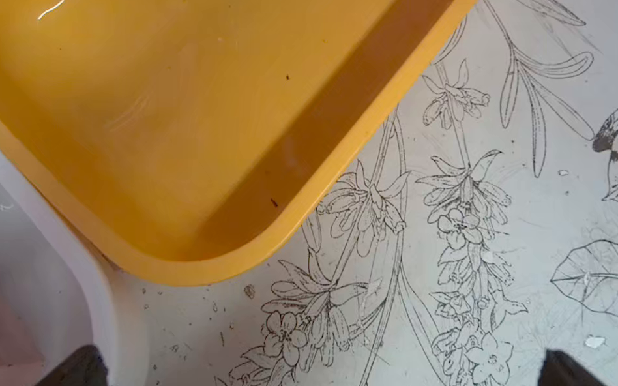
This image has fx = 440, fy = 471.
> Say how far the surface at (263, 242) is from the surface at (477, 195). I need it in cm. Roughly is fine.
13 cm
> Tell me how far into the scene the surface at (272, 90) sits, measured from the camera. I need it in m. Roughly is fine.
0.25 m
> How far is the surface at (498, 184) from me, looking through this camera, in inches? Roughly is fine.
9 in
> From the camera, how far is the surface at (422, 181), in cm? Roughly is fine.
23 cm
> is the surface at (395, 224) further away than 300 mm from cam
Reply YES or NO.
NO
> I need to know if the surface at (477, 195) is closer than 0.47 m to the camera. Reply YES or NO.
YES
